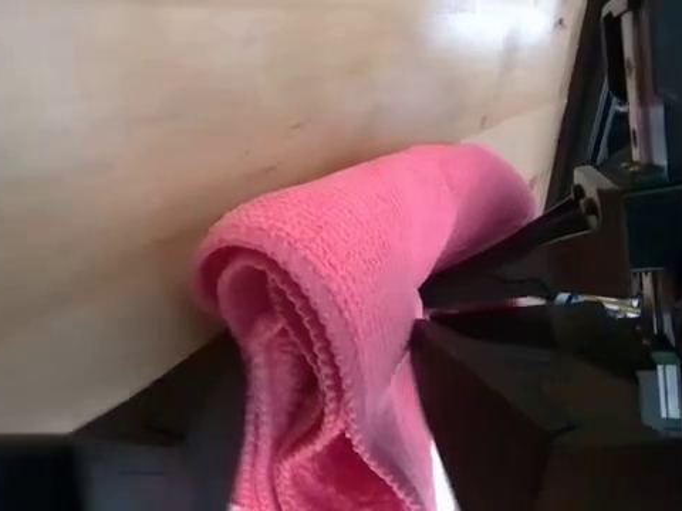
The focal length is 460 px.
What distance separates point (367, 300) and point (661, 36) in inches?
4.20

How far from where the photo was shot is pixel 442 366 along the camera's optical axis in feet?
0.298

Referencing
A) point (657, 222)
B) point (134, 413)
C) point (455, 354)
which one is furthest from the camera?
point (657, 222)

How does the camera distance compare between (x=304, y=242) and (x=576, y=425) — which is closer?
(x=576, y=425)

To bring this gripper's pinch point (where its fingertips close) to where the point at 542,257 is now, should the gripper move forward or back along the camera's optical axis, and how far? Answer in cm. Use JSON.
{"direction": "forward", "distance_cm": 4.0}

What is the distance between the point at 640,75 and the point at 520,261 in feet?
0.195

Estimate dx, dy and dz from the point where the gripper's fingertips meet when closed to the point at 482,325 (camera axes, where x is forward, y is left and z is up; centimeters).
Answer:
(5.4, -4.8, -0.5)

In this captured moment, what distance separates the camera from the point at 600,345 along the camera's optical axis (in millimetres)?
152

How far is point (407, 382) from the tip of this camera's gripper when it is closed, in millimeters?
23

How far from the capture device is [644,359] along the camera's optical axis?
14.4 cm

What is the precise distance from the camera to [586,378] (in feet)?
0.486

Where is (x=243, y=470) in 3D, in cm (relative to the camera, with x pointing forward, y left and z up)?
(9.7, 2.1, -4.6)

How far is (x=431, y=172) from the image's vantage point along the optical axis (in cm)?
13.2

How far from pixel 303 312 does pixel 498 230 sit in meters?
0.099

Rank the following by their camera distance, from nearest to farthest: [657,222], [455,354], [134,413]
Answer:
[134,413]
[455,354]
[657,222]

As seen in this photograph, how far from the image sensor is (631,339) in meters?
0.147

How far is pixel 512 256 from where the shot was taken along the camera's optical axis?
0.501 ft

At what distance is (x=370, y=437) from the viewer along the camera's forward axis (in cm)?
10.0

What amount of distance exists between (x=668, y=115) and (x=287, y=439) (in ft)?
0.424

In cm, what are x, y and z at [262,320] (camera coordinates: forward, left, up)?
(9.2, 1.6, -1.3)

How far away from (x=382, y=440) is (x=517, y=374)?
38 millimetres

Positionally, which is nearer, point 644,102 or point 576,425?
point 576,425

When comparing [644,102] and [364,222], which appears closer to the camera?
[364,222]

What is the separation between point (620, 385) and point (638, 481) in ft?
0.364

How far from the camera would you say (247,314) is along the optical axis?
9.1cm

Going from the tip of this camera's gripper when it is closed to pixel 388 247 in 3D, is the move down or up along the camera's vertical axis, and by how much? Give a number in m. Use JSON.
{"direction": "up", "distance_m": 0.021}

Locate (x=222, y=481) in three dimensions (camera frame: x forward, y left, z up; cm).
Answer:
(7.5, 2.0, -3.8)
